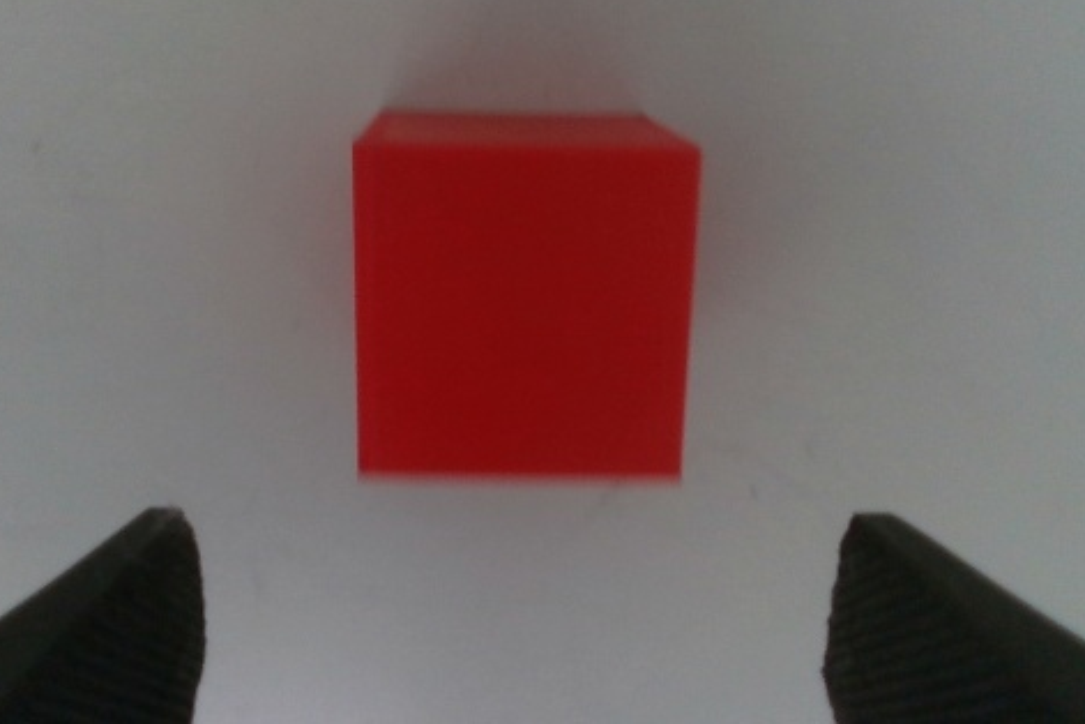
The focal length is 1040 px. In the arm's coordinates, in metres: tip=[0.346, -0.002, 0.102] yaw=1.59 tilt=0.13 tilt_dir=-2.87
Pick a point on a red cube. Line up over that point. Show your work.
Red cube: pixel (524, 291)
Going straight down, the gripper lands at: (517, 465)
Offset right in the image ≈ 0.000 m
Offset up in the image ≈ 0.027 m
Image right, in the arm's axes = (cos(yaw), sin(yaw)) = (cos(1.59), sin(1.59)) = (-0.019, 1.000)
Image up, in the arm's axes = (-sin(yaw), cos(yaw)) = (-1.000, -0.019)
Move = offset right · image right + offset up · image up = 0.000 · (-0.019, 1.000) + 0.027 · (-1.000, -0.019) = (-0.027, -0.001) m
New position = tip + move = (0.346, -0.002) + (-0.027, -0.001) = (0.319, -0.003) m
Distance to move = √((-0.027)² + (-0.001)²) = 0.027 m
Lined up already (within 0.02 m)? 0.027 ≥ 0.02, so no
